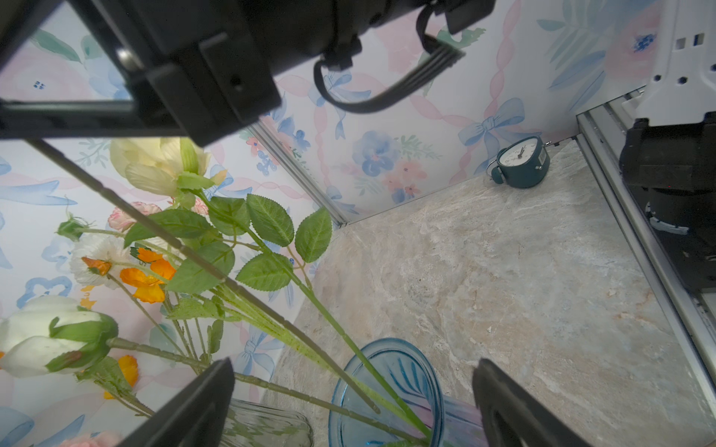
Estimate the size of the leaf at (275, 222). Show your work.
Physical size ≈ 4.3 cm
Edge pixels: (249, 211), (293, 230)
Size in the image = sqrt((293 - 249)^2 + (230 - 211)^2) = 48 px
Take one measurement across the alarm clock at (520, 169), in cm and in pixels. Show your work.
Physical size ≈ 9.3 cm
Edge pixels: (509, 146), (529, 187)
Size in the image = sqrt((529 - 509)^2 + (187 - 146)^2) = 46 px
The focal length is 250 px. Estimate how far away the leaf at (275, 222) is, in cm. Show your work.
Distance = focal length * physical size / size in the image = 250 * 4.3 / 48 = 22.4 cm
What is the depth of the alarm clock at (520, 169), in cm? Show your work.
Distance = focal length * physical size / size in the image = 250 * 9.3 / 46 = 50.5 cm
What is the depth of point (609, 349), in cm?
28.9
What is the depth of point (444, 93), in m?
0.576
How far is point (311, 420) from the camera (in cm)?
48.8
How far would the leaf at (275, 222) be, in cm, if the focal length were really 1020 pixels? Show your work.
Distance = focal length * physical size / size in the image = 1020 * 4.3 / 48 = 91.4 cm
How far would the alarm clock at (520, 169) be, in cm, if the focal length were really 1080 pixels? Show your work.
Distance = focal length * physical size / size in the image = 1080 * 9.3 / 46 = 218.3 cm
